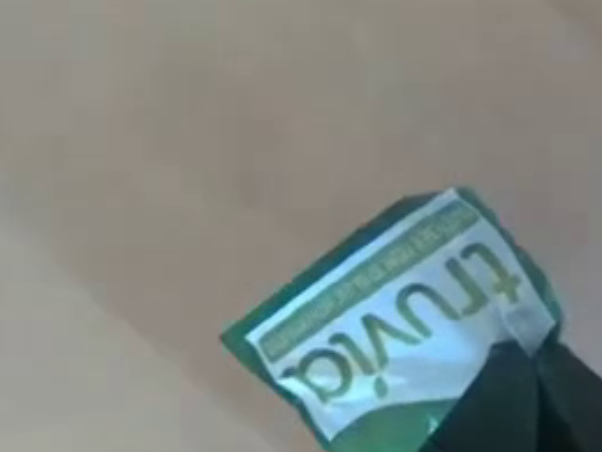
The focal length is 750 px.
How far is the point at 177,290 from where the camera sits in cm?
14.7

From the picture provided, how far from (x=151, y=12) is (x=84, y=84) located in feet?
0.057

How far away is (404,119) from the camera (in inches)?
5.05

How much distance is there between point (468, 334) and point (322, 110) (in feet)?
0.169

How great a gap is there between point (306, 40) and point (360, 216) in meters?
0.031

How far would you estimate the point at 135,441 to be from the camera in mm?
160

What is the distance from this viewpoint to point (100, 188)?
0.143m

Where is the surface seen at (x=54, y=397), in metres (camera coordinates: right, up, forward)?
(-0.048, -0.034, 0.159)

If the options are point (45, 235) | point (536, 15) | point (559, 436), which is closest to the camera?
point (559, 436)

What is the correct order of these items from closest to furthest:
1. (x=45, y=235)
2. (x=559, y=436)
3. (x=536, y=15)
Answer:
(x=559, y=436) → (x=536, y=15) → (x=45, y=235)

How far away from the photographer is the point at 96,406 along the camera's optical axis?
6.24 inches

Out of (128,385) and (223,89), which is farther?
(128,385)

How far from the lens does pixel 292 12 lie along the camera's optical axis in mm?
126

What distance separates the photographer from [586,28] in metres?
0.117

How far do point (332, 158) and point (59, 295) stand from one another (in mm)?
59

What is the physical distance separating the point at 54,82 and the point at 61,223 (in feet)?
0.083

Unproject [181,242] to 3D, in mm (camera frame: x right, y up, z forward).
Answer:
(-21, -3, 143)

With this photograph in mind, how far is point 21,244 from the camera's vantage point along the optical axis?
5.87 inches

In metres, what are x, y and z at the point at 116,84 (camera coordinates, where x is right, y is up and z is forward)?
(-0.030, 0.024, 0.136)

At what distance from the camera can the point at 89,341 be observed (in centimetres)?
15.4

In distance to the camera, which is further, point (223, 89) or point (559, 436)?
point (223, 89)

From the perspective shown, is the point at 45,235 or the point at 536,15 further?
the point at 45,235

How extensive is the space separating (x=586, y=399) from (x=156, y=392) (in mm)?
98
